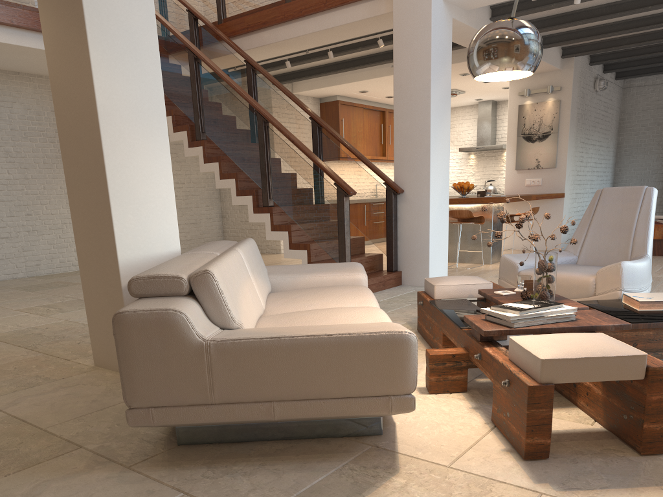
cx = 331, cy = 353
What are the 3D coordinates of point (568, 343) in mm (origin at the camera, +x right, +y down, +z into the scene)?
(923, -40, 2195)

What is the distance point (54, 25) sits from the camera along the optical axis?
10.1 ft

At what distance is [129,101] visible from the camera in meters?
3.16

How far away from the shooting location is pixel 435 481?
2.05m

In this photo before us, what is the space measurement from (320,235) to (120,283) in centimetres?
287

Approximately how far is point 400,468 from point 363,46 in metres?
7.05

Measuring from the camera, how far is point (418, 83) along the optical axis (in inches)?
227

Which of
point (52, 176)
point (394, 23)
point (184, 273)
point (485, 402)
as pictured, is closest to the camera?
point (184, 273)

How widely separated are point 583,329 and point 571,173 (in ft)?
25.0

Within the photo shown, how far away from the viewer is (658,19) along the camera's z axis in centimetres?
704

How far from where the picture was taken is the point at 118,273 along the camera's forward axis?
128 inches

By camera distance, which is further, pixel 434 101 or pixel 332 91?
pixel 332 91

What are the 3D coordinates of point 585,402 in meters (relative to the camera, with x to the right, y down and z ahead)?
(1.17, 0.23, 2.60)

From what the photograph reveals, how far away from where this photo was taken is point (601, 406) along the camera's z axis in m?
2.46

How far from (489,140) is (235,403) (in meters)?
11.5

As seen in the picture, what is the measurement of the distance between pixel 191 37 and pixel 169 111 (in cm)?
149

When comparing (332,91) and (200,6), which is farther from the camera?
(332,91)

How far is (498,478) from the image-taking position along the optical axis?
2.05 m

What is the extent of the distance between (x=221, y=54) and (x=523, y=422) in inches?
270

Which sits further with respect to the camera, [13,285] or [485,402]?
[13,285]

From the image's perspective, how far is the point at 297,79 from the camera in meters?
9.44

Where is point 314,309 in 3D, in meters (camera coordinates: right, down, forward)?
(-0.09, -0.26, 3.24)

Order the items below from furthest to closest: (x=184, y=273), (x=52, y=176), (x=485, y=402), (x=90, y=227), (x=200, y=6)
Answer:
(x=52, y=176), (x=200, y=6), (x=90, y=227), (x=485, y=402), (x=184, y=273)
